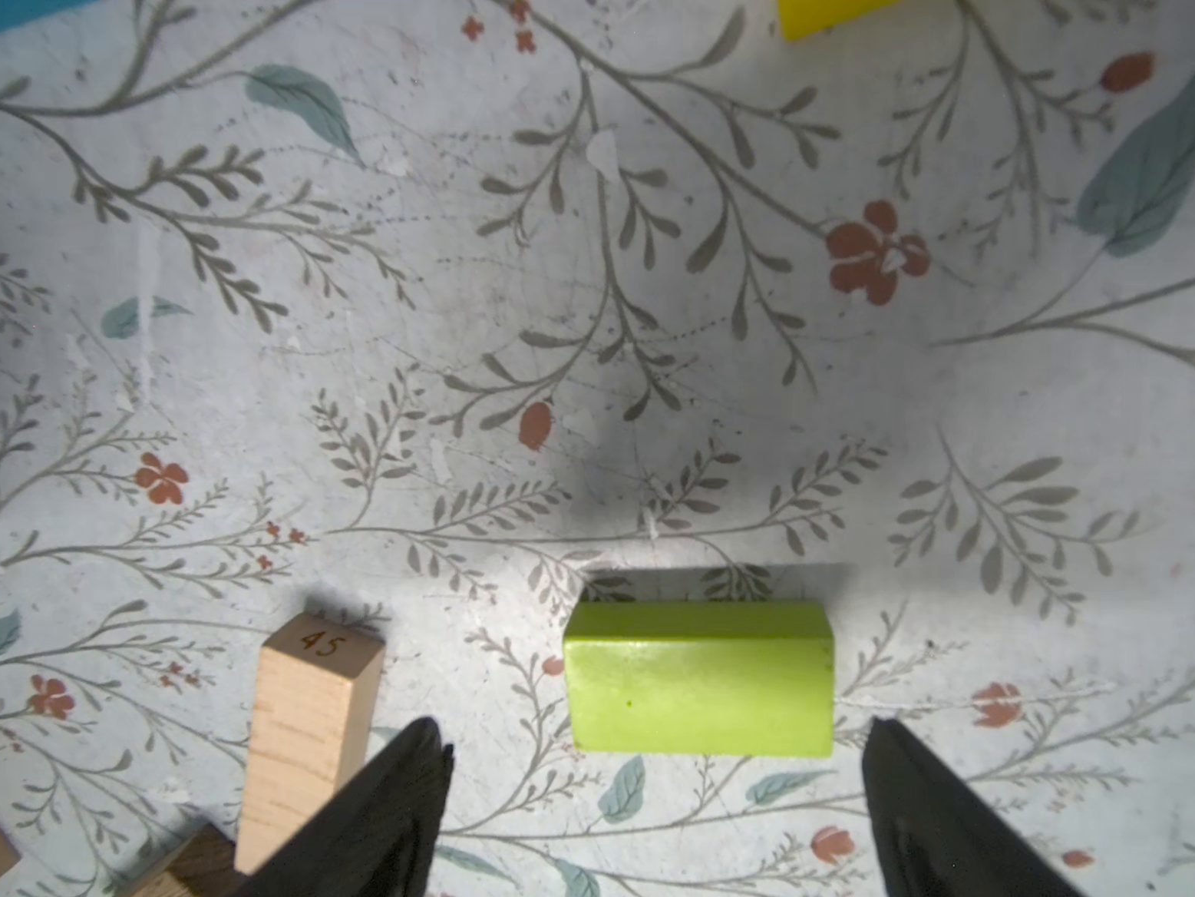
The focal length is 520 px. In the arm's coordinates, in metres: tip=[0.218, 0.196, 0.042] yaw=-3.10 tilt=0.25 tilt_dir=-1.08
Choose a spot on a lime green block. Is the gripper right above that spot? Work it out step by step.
Lime green block: pixel (699, 686)
Where the gripper would land: (674, 669)
Offset right in the image ~ 0.006 m
Offset up in the image ~ -0.004 m
Image right, in the arm's axes = (cos(yaw), sin(yaw)) = (cos(-3.10), sin(-3.10)) = (-0.999, -0.042)
Image up, in the arm's axes = (-sin(yaw), cos(yaw)) = (0.042, -0.999)
Move = offset right * image right + offset up * image up = 0.006 * (-0.999, -0.042) + (-0.004) * (0.042, -0.999) = (-0.006, 0.004) m
Goal = tip + move = (0.218, 0.196) + (-0.006, 0.004) = (0.212, 0.200) m
Distance to move = sqrt((-0.006)**2 + 0.004**2) = 0.007 m
Lined up (within 0.02 m)? 0.007 < 0.02, so yes
